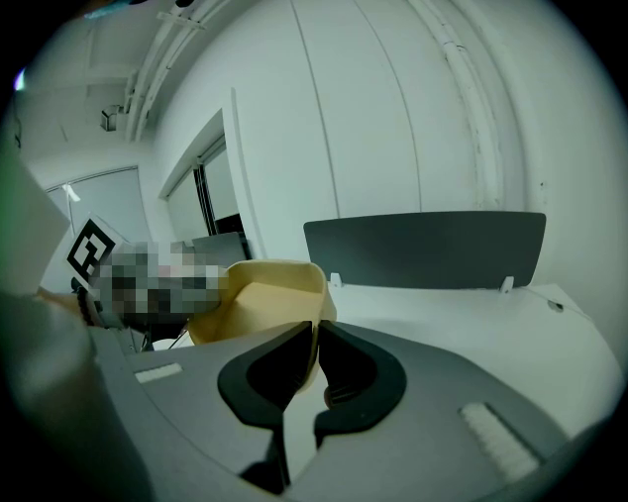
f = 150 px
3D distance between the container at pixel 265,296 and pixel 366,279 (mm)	399
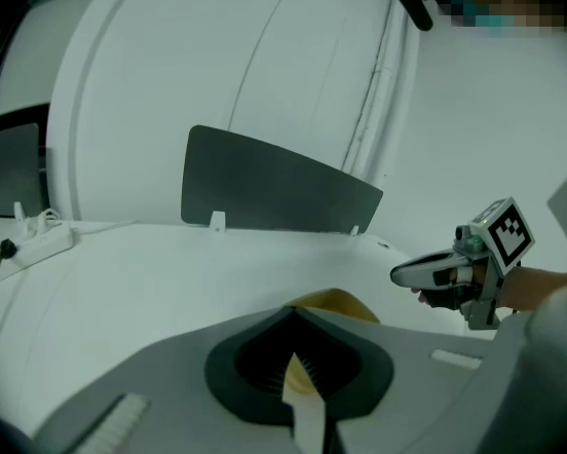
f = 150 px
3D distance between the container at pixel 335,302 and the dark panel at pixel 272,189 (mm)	321
